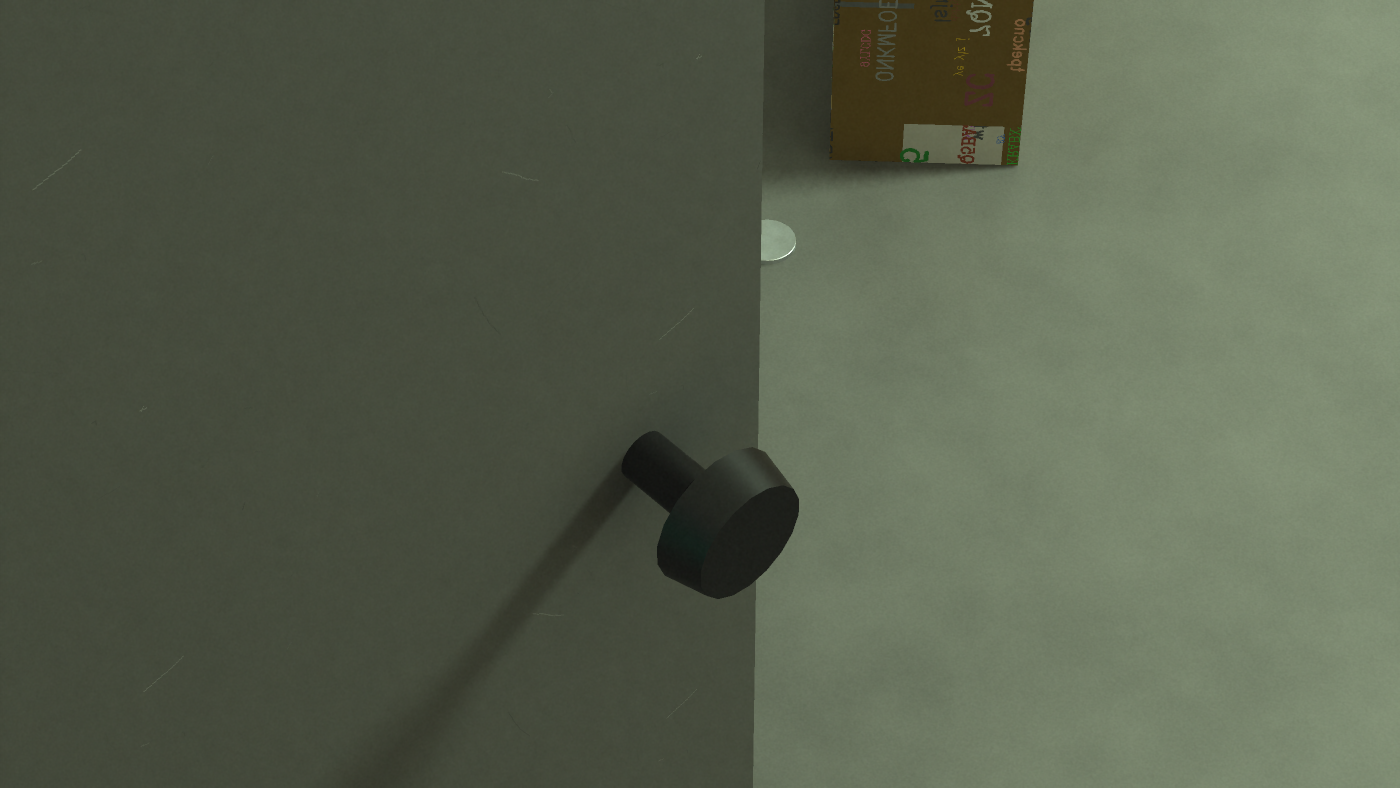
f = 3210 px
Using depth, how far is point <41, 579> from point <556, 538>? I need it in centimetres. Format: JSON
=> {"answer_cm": 12.1}
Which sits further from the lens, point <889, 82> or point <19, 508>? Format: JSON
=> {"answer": "point <889, 82>"}
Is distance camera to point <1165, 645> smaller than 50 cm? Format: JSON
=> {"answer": false}
